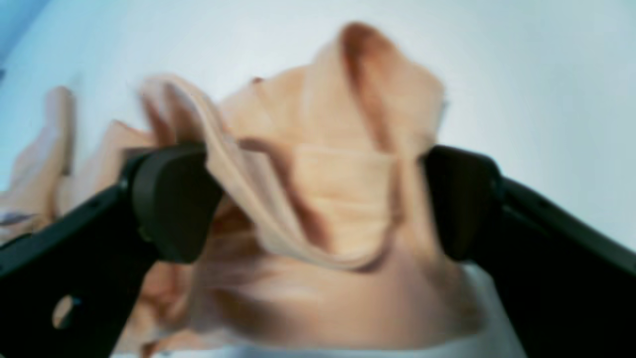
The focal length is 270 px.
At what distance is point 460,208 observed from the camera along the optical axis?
7.1cm

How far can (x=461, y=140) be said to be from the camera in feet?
0.383

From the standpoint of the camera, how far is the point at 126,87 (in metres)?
0.237
